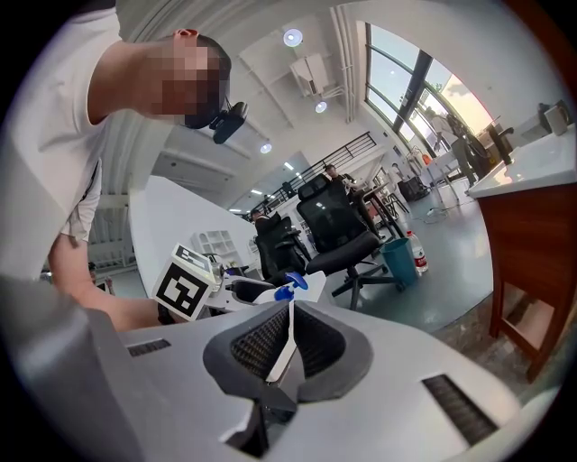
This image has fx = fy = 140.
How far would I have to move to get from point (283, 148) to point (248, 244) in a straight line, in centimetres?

approx. 530 centimetres

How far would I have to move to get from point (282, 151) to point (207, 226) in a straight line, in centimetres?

approx. 541 centimetres

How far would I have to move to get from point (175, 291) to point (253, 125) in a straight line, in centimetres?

approx. 697 centimetres

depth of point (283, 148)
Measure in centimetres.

approx. 641 centimetres

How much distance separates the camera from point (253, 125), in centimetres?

approx. 498 centimetres

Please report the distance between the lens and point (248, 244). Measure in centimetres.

approx. 443 centimetres

